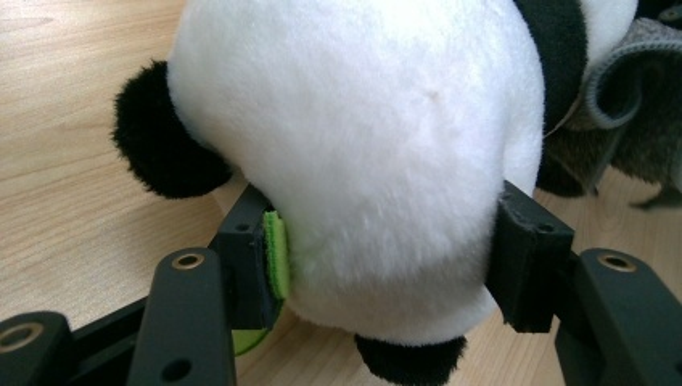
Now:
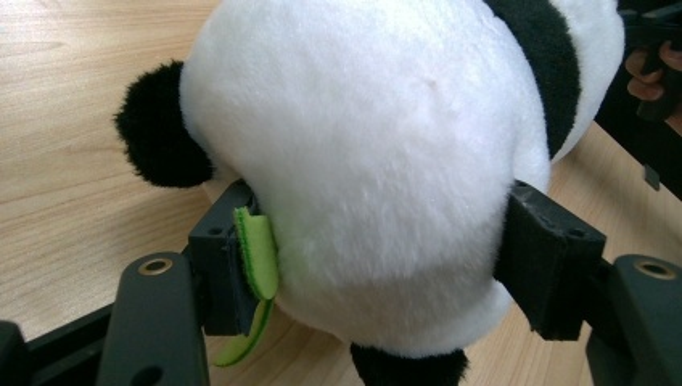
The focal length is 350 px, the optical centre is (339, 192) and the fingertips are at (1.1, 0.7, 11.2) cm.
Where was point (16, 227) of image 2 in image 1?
[15, 204]
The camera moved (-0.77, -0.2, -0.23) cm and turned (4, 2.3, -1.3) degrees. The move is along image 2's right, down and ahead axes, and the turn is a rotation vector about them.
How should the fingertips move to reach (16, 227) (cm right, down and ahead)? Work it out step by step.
Same point in image 1: (15, 204)
Lens distortion: small
With the camera's turn undone = (15, 204) rotated by (-4, -2.3, 1.3) degrees = (-14, 222)
Parallax in x = -14 − 16 = -30 px
Pixels from centre = -14 − 339 = -353 px
Depth = (focal length × move right − pixels from centre × move ahead) ÷ parallax = (350 × (-0.77) − (-353) × (-0.23)) ÷ (-30) = (-269.5 − 81.19) ÷ (-30) = -350.69 ÷ (-30) = 11.7 cm
Right of the camera = (x − centre x) × depth ÷ focal length = (16 − 339) × 11.7 ÷ 350 = -10.8 cm
Down from the camera = (y − centre y) × depth ÷ focal length = (227 − 192) × 11.7 ÷ 350 = 1.2 cm
From the fingertips = (right, down, depth) − fingertips = (-10.8, 1.2, 11.7) − (1.1, 0.7, 11.2) = (-11.9, 0.5, 0.5) cm
Between the fingers? no
